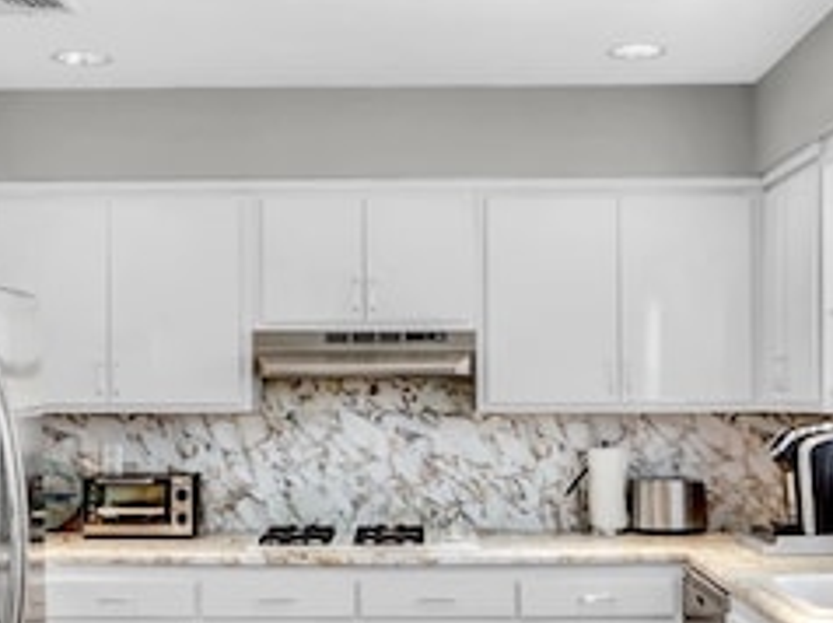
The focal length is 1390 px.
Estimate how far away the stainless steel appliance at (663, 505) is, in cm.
482.8
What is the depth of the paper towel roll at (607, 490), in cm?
487.5
